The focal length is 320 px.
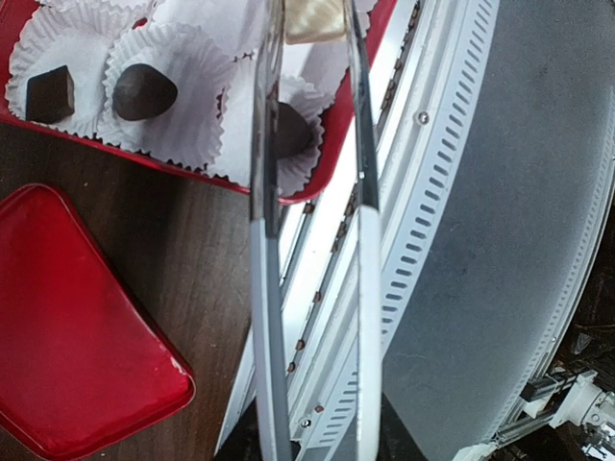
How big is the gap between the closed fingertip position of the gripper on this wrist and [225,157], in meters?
0.129

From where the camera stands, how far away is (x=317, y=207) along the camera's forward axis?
0.708ft

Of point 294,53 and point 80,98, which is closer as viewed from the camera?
point 80,98

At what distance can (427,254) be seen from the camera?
26.1cm

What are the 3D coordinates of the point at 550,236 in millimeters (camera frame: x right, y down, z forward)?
(300, -4, 341)

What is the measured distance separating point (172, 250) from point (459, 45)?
27.1 centimetres

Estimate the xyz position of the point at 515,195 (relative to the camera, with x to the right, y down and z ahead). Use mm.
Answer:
(206, -46, 290)

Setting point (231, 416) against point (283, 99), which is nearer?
point (283, 99)

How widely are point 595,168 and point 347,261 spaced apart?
44.7cm

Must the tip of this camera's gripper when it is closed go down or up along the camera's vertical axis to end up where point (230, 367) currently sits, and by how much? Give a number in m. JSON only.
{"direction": "down", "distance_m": 0.042}

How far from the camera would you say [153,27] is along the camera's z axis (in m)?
0.129

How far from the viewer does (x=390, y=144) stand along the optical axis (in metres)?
0.222

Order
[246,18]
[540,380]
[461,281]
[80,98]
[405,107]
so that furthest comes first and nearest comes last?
[540,380] > [461,281] > [405,107] > [246,18] > [80,98]

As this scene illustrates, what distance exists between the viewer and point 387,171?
22.5cm

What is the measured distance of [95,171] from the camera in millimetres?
156

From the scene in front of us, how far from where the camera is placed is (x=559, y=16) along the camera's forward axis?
0.261 metres

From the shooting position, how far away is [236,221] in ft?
0.651

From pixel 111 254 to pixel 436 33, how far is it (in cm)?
28.4

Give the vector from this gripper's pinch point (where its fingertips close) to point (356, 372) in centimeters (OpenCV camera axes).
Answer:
(3.4, 6.3, 17.5)

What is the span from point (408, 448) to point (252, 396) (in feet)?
0.681

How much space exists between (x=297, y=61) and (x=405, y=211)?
134mm

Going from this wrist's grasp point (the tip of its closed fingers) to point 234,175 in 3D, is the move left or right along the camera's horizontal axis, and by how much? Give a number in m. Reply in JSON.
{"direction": "left", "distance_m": 0.044}

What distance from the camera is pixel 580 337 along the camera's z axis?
0.863 m

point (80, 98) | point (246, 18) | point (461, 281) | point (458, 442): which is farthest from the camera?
point (458, 442)

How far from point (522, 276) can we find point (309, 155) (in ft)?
1.022

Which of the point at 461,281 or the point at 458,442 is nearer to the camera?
the point at 461,281

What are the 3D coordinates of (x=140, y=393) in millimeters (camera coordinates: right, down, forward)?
(-132, 115, 201)
